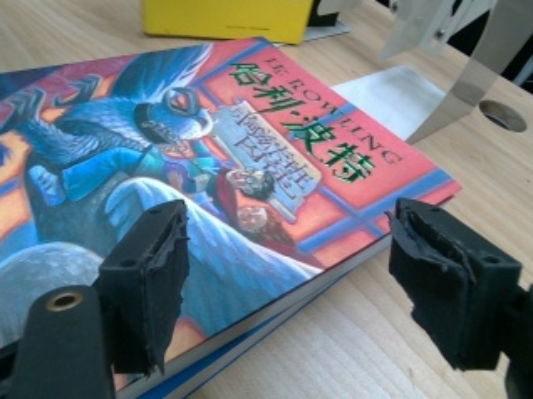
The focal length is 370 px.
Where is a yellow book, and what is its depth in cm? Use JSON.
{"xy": [196, 17], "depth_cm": 31.6}
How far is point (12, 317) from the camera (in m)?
0.108
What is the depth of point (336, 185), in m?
0.166
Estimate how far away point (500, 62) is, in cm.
28.6
